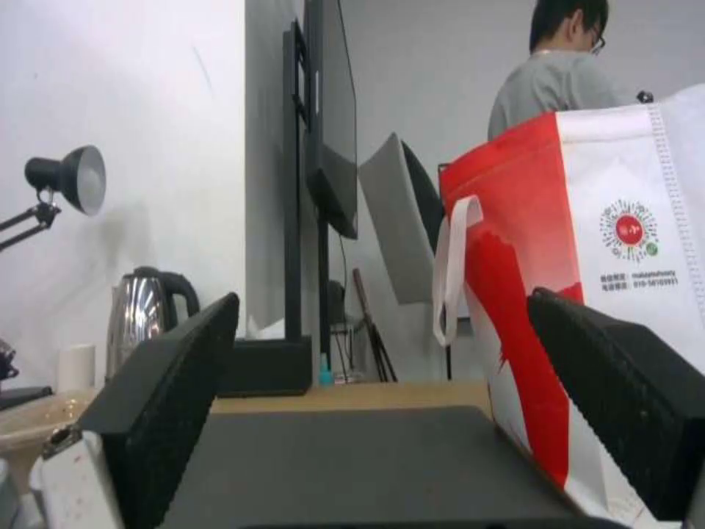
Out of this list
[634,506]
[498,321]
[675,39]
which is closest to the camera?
[634,506]

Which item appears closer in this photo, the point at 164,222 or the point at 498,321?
the point at 498,321

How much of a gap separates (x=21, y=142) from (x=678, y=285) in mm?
1481

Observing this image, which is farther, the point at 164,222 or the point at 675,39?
the point at 675,39

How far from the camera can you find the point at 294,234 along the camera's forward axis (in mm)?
1078

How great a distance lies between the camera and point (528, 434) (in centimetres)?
37.5

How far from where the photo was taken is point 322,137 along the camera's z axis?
36.89 inches

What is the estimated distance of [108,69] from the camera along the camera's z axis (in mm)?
1010

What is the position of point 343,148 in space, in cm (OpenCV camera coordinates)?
(-4.7, -33.6, 134.2)

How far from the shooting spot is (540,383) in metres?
0.35

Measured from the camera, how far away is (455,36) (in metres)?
3.12

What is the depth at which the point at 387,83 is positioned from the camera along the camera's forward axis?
3.16 metres

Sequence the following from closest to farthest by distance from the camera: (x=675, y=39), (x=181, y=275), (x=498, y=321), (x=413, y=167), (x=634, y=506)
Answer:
(x=634, y=506), (x=498, y=321), (x=181, y=275), (x=413, y=167), (x=675, y=39)

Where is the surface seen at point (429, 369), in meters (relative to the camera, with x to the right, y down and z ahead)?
(0.667, 0.695, 3.211)

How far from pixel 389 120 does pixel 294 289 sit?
232.6 centimetres

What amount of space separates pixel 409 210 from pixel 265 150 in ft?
2.98

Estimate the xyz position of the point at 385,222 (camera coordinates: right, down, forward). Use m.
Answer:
(0.170, -0.194, 2.072)

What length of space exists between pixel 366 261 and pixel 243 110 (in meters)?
2.46

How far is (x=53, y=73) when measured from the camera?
1.02 meters

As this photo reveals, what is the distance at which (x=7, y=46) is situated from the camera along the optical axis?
103.8 centimetres

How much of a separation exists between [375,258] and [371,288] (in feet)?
0.71

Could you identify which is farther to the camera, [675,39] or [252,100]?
[675,39]

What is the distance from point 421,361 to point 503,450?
9.273ft
